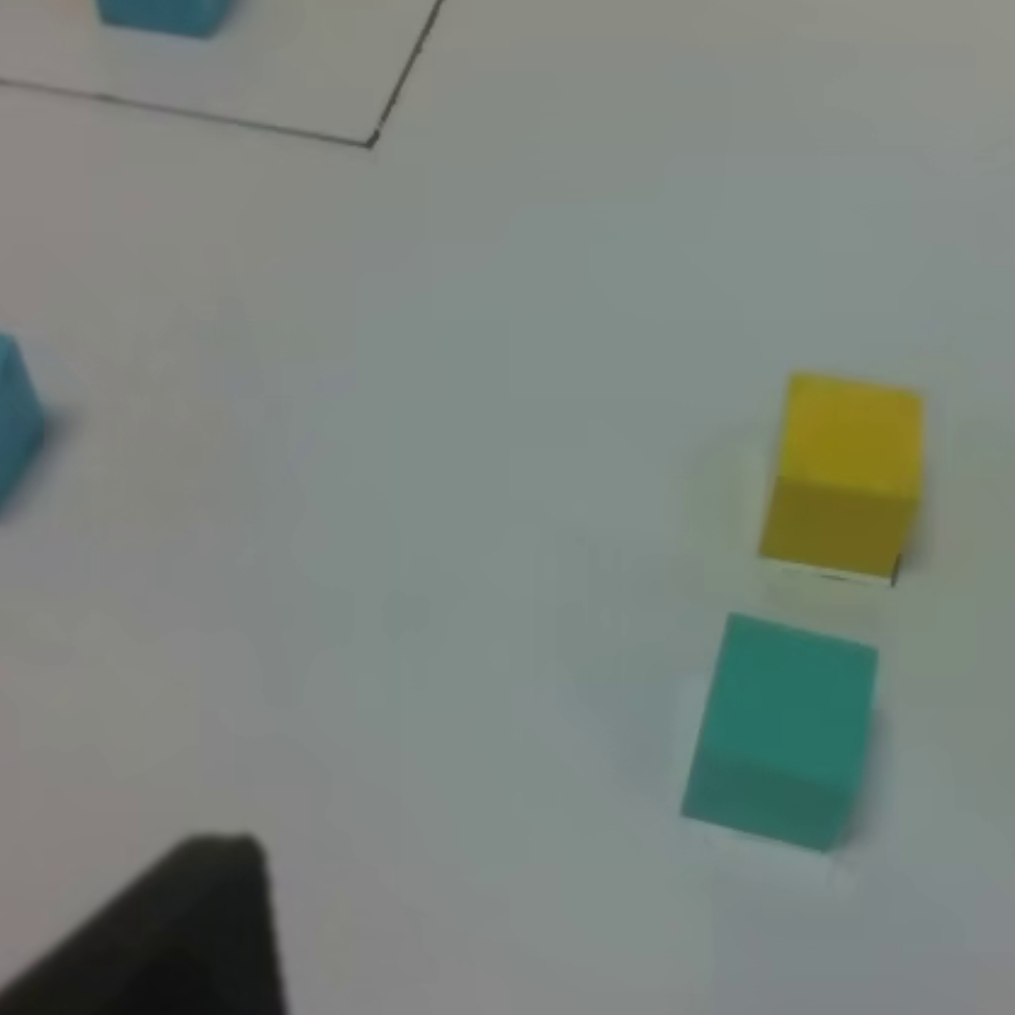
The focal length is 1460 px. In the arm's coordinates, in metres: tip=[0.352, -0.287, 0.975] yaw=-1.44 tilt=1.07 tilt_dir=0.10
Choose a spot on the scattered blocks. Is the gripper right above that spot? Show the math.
Scattered blocks: at (780, 729)
Where the gripper would land: below the image
Offset right in the image ≈ 0.037 m
Offset up in the image ≈ 0.133 m
Image right, in the arm's axes = (cos(yaw), sin(yaw)) = (cos(-1.44), sin(-1.44)) = (0.130, -0.991)
Image up, in the arm's axes = (-sin(yaw), cos(yaw)) = (0.991, 0.130)
Move = offset right × image right + offset up × image up = 0.037 × (0.130, -0.991) + 0.133 × (0.991, 0.130) = (0.137, -0.019) m
Target = tip + move = (0.352, -0.287) + (0.137, -0.019) = (0.489, -0.306) m
Length of the move = √(0.137² + (-0.019)²) = 0.138 m
Lined up (within 0.02 m)? 0.138 ≥ 0.02, so no
